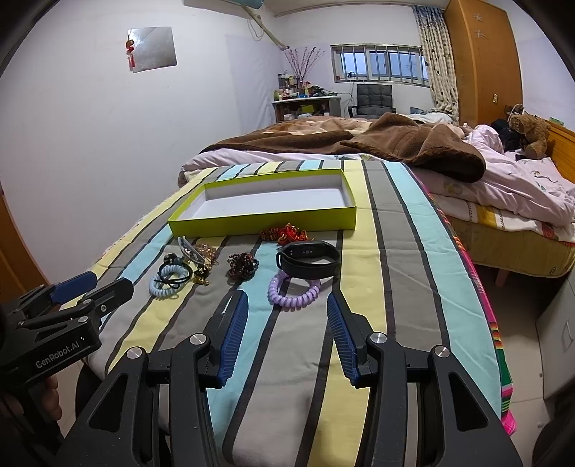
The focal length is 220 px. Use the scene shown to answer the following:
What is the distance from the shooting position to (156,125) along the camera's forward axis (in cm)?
115.4

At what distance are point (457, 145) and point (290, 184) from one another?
54.8 centimetres

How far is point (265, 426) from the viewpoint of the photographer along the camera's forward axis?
11.0 centimetres

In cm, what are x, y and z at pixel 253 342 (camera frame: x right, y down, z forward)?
(-2.7, 8.4, 16.9)

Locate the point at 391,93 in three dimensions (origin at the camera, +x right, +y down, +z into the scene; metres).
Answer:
(1.170, -1.650, 1.847)

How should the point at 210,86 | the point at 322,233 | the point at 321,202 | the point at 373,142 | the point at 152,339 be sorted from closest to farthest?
the point at 152,339 → the point at 322,233 → the point at 321,202 → the point at 373,142 → the point at 210,86

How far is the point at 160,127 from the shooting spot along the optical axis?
3.892 feet

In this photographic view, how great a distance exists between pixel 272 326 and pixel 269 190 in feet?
0.95

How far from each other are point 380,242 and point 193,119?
1715 mm

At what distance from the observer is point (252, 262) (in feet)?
0.78

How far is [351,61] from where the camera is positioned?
194.6cm

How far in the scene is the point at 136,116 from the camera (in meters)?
1.00

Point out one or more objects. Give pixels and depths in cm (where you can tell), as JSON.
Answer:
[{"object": "black wristband", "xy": [308, 260]}, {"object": "purple coil tie", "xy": [294, 293]}, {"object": "shallow lime-green box", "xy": [262, 223], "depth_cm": 28.8}, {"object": "pale blue coil hair tie", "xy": [165, 291]}, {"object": "dark bead bracelet", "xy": [242, 264]}]

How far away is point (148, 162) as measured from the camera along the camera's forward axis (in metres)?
1.19

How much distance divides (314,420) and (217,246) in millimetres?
242

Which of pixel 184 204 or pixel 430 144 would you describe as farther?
pixel 430 144

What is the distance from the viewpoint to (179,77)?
1.17 meters

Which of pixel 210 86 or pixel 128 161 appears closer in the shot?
pixel 128 161
